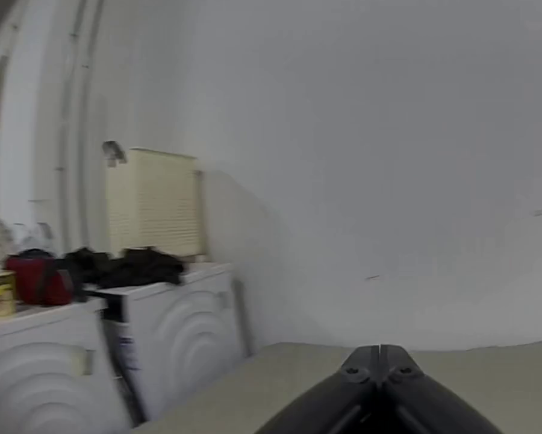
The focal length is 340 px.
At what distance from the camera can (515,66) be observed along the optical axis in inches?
37.03

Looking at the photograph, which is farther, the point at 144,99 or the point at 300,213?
the point at 144,99

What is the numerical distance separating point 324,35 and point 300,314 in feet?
4.005

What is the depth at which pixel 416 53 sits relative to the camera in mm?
1142

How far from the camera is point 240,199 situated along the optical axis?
5.250 ft

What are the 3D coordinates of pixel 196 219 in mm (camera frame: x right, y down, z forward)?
(-360, 12, 1636)

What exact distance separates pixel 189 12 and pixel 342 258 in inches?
64.70

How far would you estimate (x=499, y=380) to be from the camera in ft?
2.440

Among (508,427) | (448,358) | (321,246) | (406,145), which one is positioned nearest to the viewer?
(508,427)

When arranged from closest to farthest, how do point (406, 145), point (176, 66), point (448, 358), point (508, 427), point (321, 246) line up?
1. point (508, 427)
2. point (448, 358)
3. point (406, 145)
4. point (321, 246)
5. point (176, 66)

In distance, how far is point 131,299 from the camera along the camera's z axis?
1.034m

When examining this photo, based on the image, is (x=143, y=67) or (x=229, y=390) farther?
(x=143, y=67)

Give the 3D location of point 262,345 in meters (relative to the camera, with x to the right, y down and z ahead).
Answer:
(-0.065, 0.602, 1.581)

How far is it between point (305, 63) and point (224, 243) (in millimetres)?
908

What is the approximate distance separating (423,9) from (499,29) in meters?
0.322

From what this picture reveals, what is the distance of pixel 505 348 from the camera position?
922 millimetres

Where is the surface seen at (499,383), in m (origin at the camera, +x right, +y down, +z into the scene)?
(0.598, 0.487, 0.733)

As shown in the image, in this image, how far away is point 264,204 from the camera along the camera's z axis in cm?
153.1

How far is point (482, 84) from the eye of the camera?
101.3cm

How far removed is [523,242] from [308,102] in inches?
40.48

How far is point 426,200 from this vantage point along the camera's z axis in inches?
45.24

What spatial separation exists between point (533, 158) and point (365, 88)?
0.704 metres

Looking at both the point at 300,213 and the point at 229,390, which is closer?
the point at 229,390
